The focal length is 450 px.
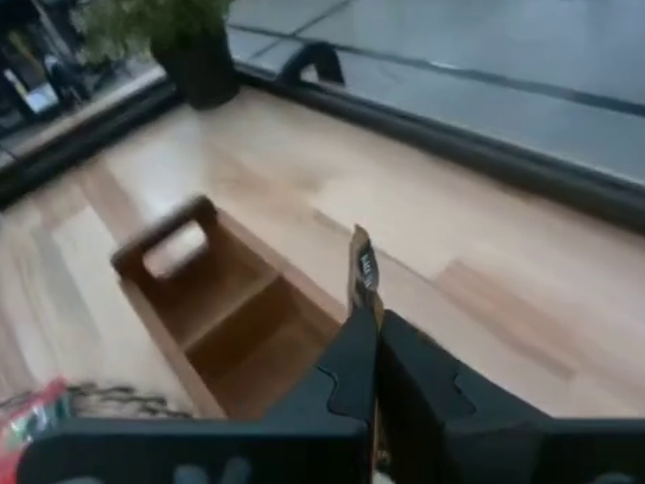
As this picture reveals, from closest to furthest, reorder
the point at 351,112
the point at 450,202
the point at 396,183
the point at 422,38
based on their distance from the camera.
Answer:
1. the point at 450,202
2. the point at 396,183
3. the point at 351,112
4. the point at 422,38

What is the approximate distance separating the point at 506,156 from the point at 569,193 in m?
0.049

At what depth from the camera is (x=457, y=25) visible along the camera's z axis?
2.589 m

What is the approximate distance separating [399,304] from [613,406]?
115 mm

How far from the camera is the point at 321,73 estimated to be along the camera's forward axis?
499 millimetres

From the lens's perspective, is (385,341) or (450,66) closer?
(385,341)

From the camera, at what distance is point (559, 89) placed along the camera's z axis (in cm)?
185.7

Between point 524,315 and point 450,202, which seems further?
point 450,202

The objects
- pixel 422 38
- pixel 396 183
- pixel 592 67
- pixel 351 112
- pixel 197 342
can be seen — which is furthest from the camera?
pixel 422 38

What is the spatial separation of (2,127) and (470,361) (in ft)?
11.474

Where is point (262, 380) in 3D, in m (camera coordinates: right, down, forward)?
(-0.033, 0.076, 0.248)

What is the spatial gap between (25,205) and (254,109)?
270mm

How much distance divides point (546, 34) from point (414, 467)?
2.621 m

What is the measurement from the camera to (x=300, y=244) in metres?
0.327

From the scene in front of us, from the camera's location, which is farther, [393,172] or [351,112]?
[351,112]

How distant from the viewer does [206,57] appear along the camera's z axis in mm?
488

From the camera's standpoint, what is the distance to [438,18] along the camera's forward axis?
273.6cm

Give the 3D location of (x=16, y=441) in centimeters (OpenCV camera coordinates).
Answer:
(-17.6, 11.5, 26.1)

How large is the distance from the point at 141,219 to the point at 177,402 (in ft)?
0.670

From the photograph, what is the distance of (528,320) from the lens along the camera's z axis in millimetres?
236

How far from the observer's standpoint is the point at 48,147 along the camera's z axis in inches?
21.54

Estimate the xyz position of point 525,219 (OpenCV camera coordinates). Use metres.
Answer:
(0.129, -0.014, 0.284)

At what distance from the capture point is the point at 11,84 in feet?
9.255
